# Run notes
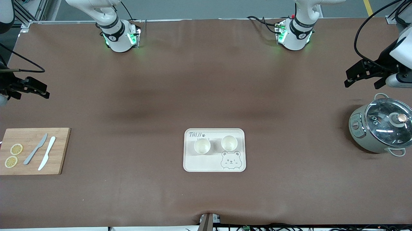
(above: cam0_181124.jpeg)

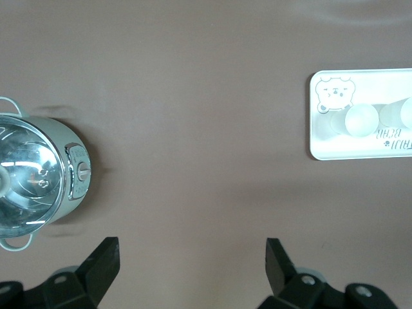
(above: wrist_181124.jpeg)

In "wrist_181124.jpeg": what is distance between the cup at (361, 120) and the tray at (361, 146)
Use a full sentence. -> The actual distance between the cup at (361, 120) and the tray at (361, 146) is close to 13.6 centimetres.
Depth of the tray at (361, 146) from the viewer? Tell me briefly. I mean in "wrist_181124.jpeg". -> The depth of the tray at (361, 146) is 63.6 centimetres.
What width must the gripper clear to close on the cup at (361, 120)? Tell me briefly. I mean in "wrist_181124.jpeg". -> The true width of the cup at (361, 120) is 6.8 centimetres.
